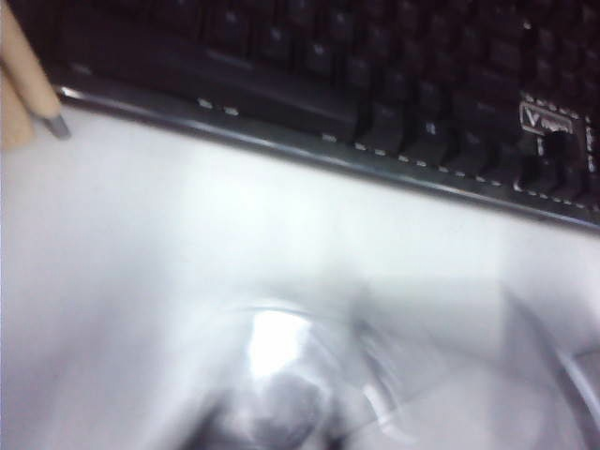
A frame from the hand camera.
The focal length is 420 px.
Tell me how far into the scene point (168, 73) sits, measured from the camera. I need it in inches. 6.3 in from the camera.
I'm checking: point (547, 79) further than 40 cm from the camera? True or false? False.
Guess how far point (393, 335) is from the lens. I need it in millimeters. Its depth is about 207 mm.
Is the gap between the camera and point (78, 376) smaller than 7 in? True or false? True.
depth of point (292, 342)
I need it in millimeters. It's roughly 184 mm from the lens.
